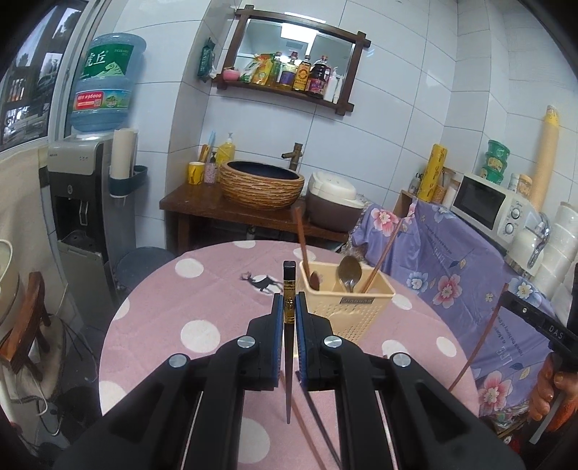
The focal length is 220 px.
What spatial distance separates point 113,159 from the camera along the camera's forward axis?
1.717ft

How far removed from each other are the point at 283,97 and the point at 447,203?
1.088 metres

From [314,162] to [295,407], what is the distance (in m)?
1.191

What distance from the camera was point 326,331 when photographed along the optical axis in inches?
3.36

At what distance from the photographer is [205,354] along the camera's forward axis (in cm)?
30.2

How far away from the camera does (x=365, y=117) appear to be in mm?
1092

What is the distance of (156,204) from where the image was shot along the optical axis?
83.7 centimetres

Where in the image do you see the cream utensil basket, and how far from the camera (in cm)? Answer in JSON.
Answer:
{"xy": [356, 311], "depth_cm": 30.0}

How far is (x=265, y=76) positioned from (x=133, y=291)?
1088mm

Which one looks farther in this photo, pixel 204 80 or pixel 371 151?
pixel 371 151

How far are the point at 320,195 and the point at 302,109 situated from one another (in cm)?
60.3

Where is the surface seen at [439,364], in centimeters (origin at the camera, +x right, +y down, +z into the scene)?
(33.7, 27.4, 35.7)

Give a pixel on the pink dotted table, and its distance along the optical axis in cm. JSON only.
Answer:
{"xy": [152, 347], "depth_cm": 27.7}

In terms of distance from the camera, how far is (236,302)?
1.402ft

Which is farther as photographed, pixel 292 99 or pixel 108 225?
pixel 292 99

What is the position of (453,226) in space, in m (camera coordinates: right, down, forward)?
(0.792, -0.078, 0.857)

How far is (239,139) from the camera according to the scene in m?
1.111

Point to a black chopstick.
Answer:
(288,358)

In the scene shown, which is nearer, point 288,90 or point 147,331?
point 147,331

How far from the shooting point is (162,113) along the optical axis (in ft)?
2.160
